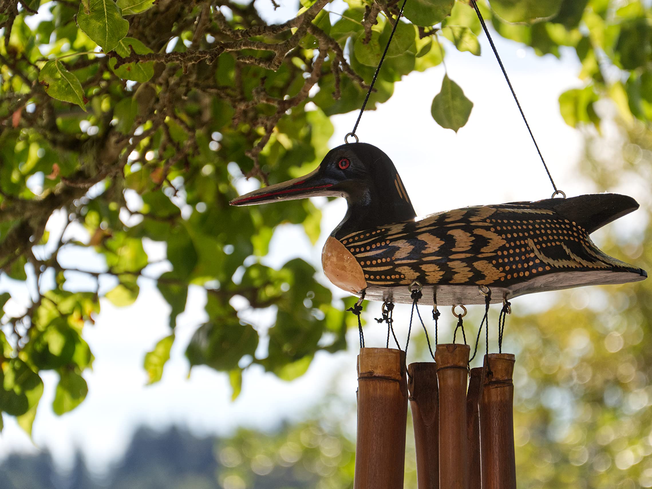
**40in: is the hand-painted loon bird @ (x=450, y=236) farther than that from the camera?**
Nope

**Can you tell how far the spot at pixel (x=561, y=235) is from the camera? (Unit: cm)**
66.0cm

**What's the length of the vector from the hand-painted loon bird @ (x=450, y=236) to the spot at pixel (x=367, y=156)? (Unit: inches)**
4.0in

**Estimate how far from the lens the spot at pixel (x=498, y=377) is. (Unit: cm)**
65.5cm

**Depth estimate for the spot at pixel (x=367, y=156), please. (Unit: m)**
0.698m

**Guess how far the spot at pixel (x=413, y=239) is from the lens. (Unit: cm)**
64.0cm

